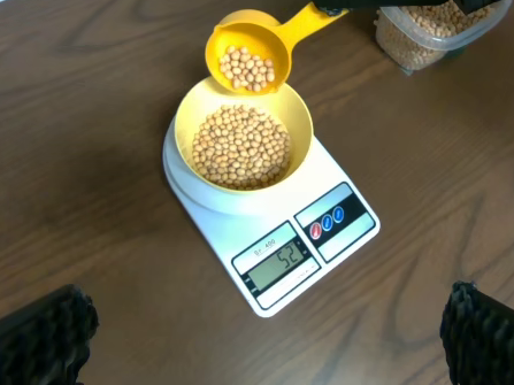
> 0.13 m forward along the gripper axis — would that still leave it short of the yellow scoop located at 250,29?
yes
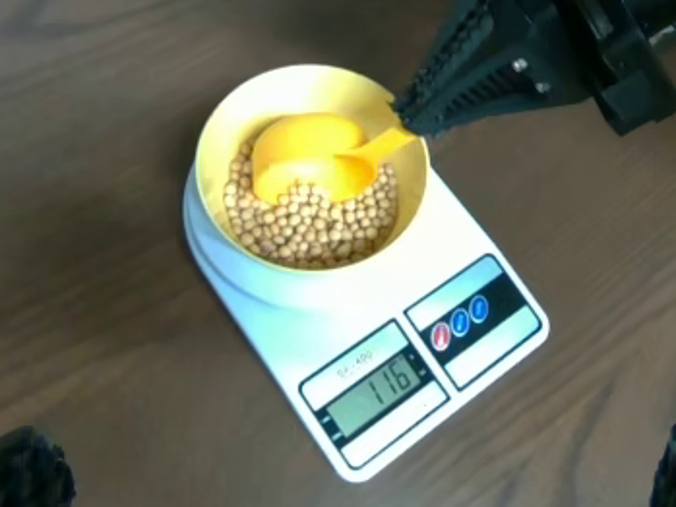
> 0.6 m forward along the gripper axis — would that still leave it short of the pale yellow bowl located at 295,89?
no
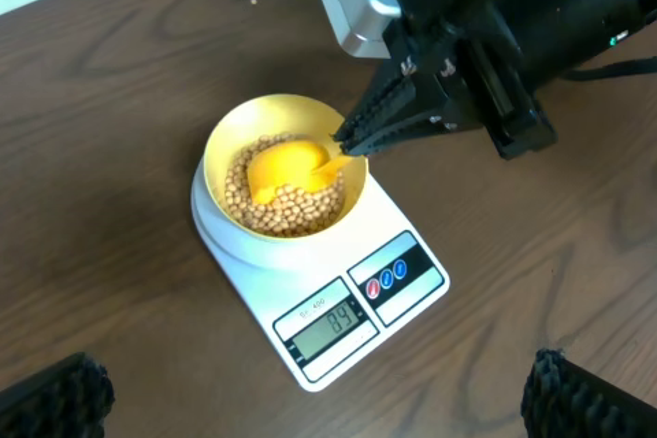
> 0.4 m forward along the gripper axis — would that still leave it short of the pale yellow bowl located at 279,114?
no
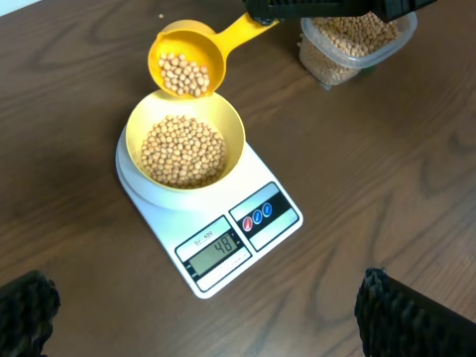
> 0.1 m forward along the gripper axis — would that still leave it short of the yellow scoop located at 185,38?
yes
